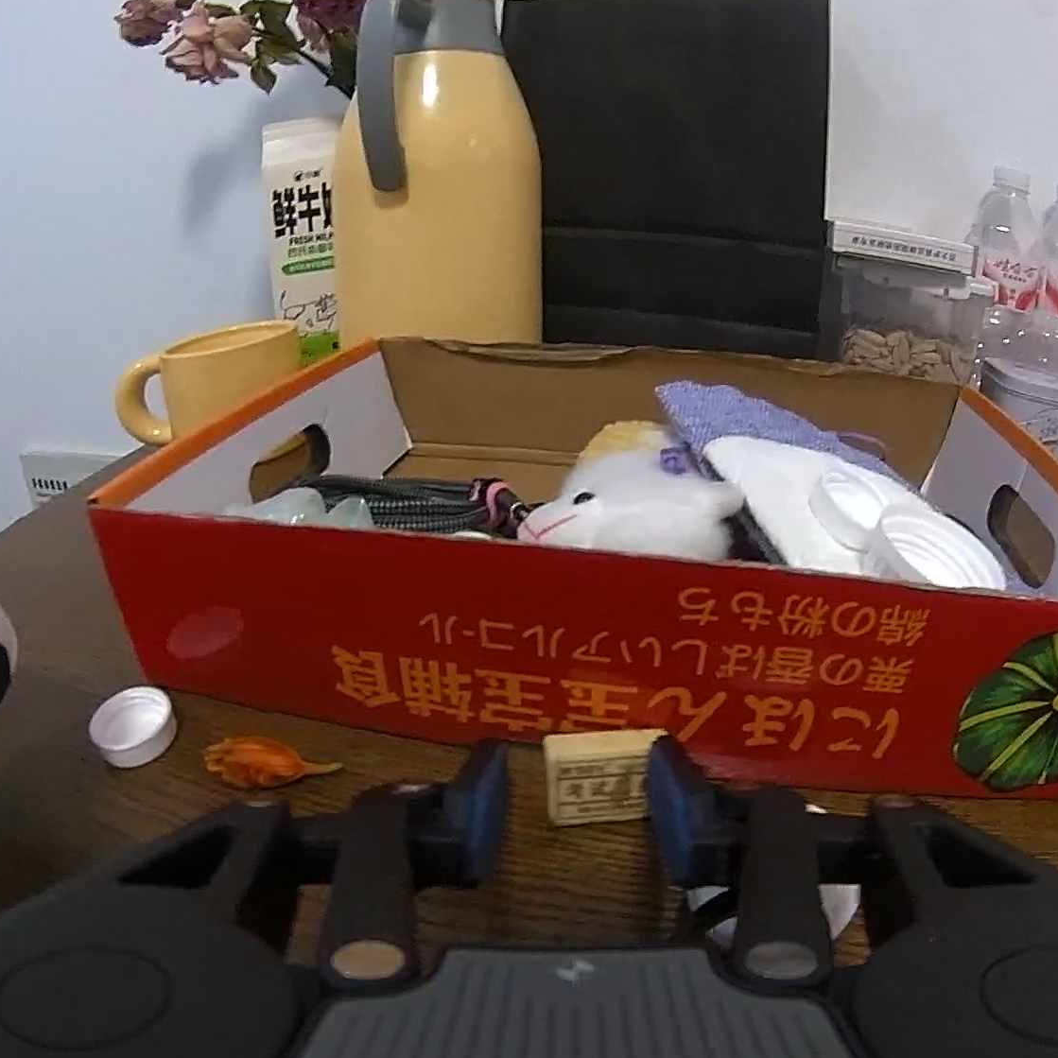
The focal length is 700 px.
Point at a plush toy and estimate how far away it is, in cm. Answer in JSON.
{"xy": [636, 500], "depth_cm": 19.6}
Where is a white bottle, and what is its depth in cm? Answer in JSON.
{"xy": [1004, 232], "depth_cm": 44.3}
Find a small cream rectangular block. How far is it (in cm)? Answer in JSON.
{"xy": [595, 773], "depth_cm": 16.5}
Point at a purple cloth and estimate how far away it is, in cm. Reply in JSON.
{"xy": [705, 410], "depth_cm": 23.5}
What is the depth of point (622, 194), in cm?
45.8
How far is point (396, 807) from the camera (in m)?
0.09
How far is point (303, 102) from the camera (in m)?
0.56
